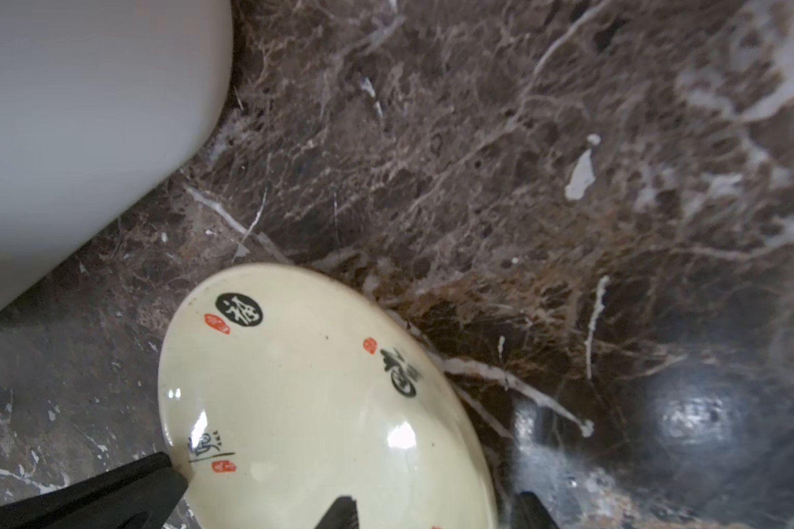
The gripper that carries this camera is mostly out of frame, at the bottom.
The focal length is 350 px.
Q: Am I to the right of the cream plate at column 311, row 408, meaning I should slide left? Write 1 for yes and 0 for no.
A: 1
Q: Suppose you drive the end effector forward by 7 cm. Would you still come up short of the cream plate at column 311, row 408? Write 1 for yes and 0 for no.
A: 0
